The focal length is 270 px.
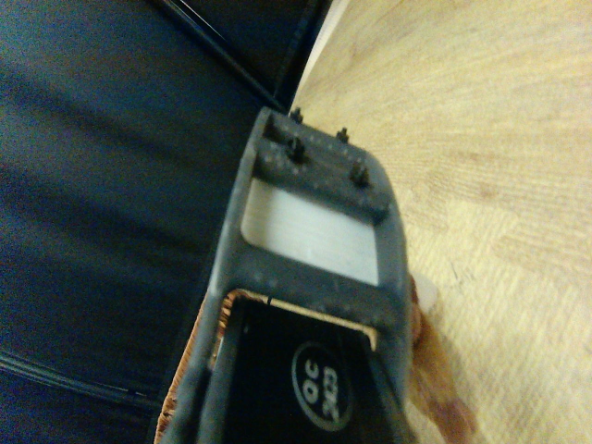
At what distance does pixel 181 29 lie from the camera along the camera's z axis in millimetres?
577

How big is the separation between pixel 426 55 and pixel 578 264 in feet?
0.656

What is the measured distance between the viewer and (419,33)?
0.824 ft

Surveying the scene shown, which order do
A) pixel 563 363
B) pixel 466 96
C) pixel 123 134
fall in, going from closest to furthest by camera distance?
pixel 563 363
pixel 466 96
pixel 123 134

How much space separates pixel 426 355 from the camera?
0.131 metres

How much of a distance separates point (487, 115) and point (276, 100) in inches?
21.13

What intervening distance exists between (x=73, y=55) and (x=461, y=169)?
27.15 inches

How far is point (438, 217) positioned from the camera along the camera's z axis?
0.156 meters

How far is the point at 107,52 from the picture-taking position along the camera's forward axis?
552 mm

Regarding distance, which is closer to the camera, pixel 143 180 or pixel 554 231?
pixel 554 231

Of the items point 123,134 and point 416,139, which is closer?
point 416,139

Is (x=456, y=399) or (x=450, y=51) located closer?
(x=456, y=399)

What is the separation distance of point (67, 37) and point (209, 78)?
273 millimetres

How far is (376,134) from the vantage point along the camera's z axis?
0.825 feet

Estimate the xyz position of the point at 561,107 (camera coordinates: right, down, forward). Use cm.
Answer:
(13.2, -4.3, 12.0)

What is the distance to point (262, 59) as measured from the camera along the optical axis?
620 mm

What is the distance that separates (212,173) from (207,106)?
150 mm

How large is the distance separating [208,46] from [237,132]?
0.623 ft

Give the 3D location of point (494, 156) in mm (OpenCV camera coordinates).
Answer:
(116, -23, 141)

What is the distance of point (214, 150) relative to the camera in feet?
2.069

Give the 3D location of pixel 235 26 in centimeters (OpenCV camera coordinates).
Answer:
(-8.6, -38.3, 59.8)

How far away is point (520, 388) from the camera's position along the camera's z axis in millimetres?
96

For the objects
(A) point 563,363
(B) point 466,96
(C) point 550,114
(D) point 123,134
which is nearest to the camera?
(A) point 563,363
